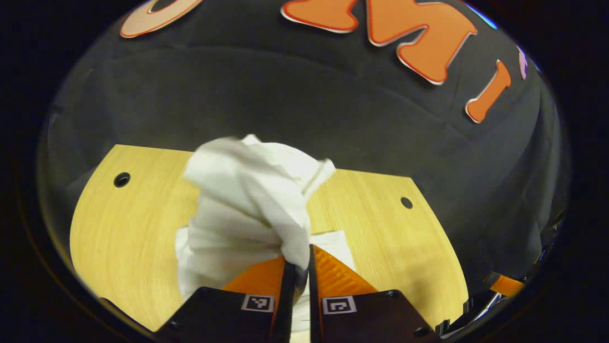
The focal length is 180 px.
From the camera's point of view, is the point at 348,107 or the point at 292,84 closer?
the point at 292,84

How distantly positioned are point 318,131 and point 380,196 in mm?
323

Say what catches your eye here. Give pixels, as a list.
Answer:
- white trousers [252,202]

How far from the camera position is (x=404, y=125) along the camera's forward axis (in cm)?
40.2

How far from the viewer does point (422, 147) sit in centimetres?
47.9

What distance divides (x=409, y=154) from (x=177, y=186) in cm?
67.9

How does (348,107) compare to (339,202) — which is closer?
(348,107)

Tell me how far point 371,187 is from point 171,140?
61.6cm

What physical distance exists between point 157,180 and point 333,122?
0.48m

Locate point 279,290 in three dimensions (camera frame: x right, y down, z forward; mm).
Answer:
(-14, 77, 79)

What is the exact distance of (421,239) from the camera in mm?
436

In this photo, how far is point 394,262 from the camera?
36.2 cm

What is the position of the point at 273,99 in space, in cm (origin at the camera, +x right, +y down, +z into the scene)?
(-6.1, -16.2, 32.3)

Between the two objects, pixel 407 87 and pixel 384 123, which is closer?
pixel 407 87

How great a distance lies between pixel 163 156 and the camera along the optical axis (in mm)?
383

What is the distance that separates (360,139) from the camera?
43.6cm

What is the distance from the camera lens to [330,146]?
0.45m

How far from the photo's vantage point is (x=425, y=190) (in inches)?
27.81
